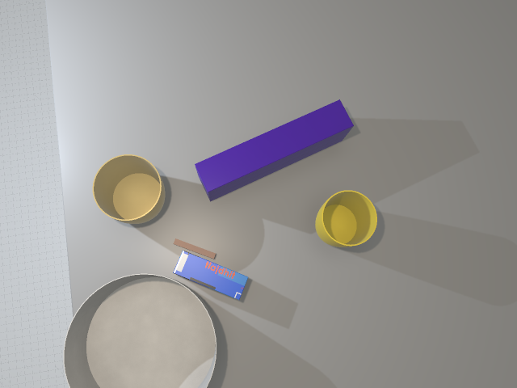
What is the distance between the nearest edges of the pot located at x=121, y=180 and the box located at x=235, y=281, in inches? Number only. 3
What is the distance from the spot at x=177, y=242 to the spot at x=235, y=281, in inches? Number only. 5
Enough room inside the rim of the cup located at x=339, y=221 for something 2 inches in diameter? Yes
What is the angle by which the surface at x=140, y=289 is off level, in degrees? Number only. 0
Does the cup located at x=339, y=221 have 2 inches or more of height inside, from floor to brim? Yes
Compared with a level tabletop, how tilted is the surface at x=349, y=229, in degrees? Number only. 0
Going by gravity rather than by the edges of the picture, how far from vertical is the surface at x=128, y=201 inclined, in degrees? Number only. 90
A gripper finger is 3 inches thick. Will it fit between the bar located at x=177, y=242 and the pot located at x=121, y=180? No
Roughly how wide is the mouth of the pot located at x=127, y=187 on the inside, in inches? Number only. 4
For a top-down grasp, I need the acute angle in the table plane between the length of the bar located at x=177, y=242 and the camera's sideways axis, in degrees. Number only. 20
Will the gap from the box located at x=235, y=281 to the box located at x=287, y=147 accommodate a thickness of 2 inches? Yes
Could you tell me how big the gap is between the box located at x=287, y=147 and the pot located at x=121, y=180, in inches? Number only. 2
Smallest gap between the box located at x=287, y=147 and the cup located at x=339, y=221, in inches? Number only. 3
